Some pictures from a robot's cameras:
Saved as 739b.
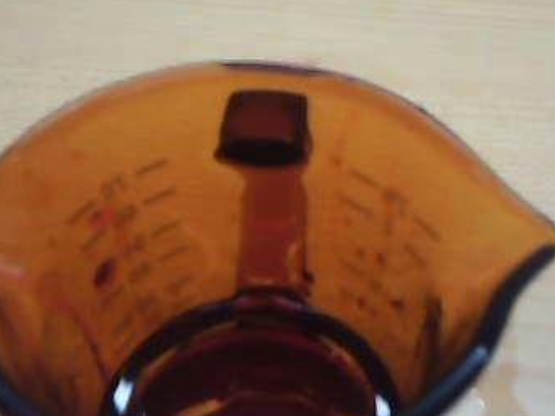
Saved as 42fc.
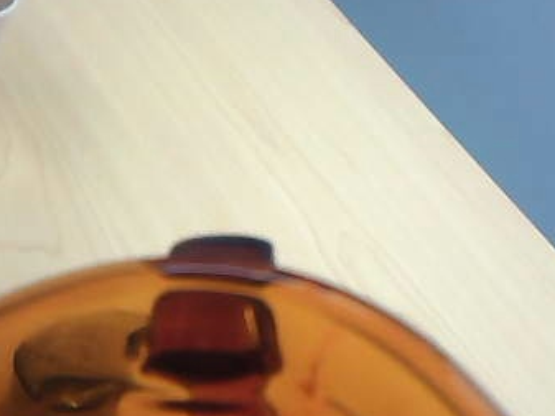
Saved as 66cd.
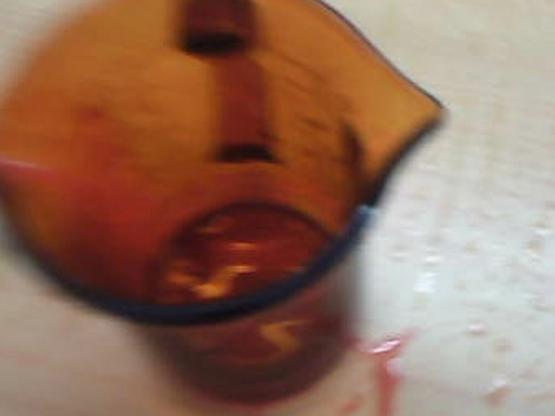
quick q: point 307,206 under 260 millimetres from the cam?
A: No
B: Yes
B
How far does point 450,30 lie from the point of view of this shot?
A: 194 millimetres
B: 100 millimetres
A
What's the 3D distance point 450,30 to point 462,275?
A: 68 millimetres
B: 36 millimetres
A
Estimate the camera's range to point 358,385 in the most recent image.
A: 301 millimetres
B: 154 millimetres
B
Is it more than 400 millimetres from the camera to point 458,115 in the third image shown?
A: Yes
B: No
B
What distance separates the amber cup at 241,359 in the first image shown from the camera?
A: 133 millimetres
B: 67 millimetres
A
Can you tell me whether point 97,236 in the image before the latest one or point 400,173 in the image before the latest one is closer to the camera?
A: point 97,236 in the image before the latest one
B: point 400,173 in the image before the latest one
A
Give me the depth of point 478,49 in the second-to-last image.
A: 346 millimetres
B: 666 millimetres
B
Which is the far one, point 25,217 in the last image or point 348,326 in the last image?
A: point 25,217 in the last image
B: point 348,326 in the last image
B
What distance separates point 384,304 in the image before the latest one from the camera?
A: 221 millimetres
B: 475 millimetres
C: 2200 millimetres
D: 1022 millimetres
B
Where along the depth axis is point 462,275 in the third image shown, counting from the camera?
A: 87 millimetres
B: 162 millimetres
B
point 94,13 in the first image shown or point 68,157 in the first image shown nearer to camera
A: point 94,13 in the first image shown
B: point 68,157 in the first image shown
B
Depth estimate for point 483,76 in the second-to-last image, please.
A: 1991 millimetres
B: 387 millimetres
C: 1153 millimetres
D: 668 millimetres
D
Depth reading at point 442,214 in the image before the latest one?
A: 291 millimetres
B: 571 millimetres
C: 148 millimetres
B
